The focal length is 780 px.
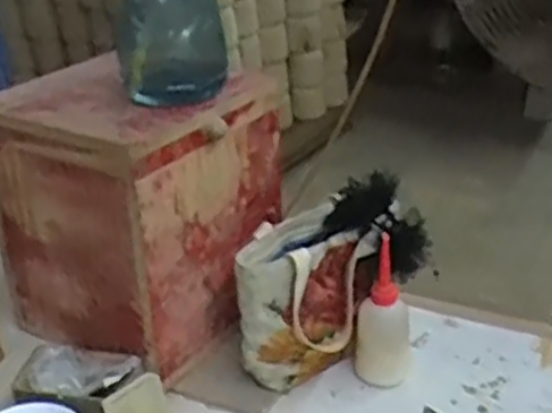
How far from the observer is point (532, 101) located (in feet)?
7.993

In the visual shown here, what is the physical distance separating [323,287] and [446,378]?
0.179 metres

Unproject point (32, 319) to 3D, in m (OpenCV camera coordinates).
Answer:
(-0.307, 0.143, 0.986)

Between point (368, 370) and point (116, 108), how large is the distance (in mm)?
406

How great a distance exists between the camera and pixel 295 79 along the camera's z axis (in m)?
2.847

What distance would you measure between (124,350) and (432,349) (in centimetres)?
36.3

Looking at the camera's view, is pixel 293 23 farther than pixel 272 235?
Yes

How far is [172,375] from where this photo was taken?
2.904ft

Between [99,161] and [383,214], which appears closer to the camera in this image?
[99,161]

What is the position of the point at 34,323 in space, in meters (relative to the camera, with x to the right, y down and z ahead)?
(-0.303, 0.147, 0.984)

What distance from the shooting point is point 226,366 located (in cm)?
92.5

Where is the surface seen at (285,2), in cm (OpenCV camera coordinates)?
(3.1, -70.3, 268.9)

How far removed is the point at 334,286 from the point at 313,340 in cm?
6.4

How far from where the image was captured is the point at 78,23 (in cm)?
245.0

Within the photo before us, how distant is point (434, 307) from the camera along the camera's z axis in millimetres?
1019

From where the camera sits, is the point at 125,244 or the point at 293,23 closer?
the point at 125,244

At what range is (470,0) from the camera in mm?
1165

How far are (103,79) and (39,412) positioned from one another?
1.231ft

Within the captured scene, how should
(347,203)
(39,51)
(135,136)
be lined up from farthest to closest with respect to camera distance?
(39,51) → (347,203) → (135,136)

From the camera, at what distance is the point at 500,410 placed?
839 millimetres

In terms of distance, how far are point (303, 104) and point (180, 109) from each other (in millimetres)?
2125

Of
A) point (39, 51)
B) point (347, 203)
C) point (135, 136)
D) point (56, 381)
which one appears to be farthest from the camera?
point (39, 51)

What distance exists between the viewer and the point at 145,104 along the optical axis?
2.782 ft
